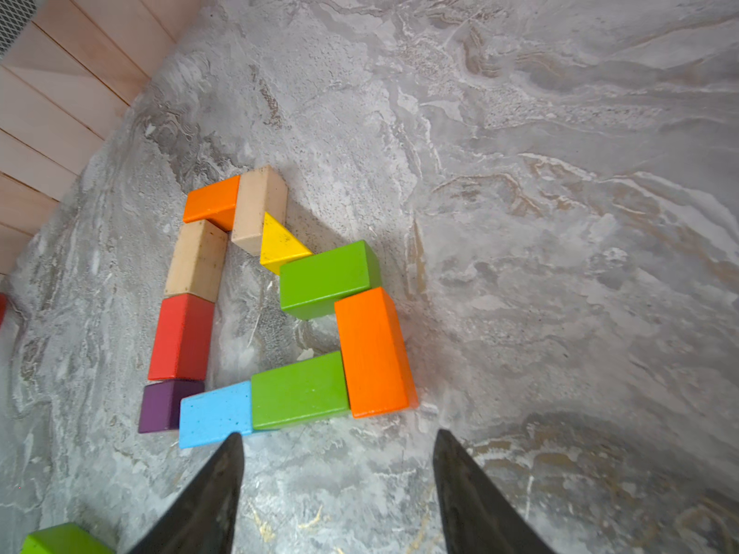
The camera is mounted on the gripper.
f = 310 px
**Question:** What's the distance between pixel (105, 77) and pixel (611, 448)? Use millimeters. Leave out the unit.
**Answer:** 681

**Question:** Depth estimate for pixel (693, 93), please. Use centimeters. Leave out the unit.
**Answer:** 18.4

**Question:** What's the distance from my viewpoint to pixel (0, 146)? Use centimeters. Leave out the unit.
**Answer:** 38.0

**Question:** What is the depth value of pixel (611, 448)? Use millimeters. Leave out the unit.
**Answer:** 146

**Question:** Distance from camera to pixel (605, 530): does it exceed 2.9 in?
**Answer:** Yes

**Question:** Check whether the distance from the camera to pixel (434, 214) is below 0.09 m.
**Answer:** No

